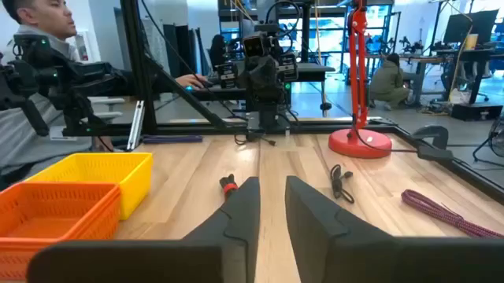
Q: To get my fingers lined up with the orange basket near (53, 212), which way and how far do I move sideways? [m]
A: left by 0.300 m
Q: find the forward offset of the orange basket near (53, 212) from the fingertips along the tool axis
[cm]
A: 21.6 cm
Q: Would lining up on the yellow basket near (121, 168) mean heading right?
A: no
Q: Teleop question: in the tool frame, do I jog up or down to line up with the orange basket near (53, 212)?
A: down
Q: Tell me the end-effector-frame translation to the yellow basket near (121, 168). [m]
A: left by 0.243 m / down by 0.149 m / forward by 0.319 m
